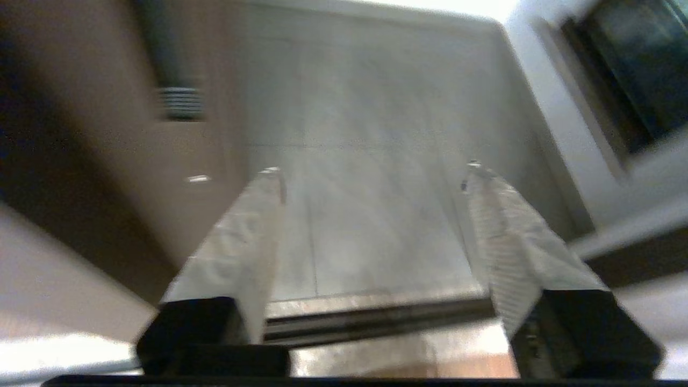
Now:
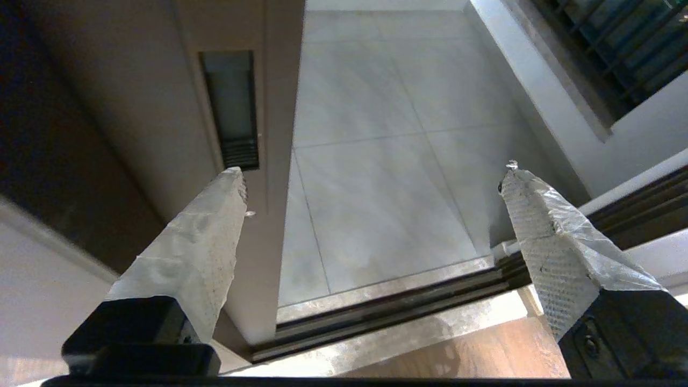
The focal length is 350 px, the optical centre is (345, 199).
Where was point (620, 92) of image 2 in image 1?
[642, 132]
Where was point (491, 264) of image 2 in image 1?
[486, 290]
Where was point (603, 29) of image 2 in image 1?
[633, 68]
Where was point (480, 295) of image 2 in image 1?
[470, 319]
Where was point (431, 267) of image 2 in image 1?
[424, 284]
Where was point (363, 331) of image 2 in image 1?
[344, 339]
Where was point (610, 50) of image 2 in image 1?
[637, 90]
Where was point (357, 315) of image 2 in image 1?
[341, 322]
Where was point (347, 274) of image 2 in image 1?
[337, 279]
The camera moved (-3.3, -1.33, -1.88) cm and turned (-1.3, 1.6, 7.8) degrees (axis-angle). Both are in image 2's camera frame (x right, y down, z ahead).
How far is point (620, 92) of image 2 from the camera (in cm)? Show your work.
In image 1: (642, 132)
Lens distortion: small
Corrected for the turn = (642, 132) rotated by (1.3, -1.6, -7.8) degrees = (615, 87)
Shift in x = 615 - 620 = -5 px, too small to triangulate
Depth ≈ 141.9 cm
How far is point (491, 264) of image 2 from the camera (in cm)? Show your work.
In image 1: (486, 290)
Lens distortion: small
Corrected for the turn = (486, 290) rotated by (1.3, -1.6, -7.8) degrees = (484, 262)
Shift in x = 484 - 491 = -7 px, too small to triangulate
Depth ≈ 139.4 cm
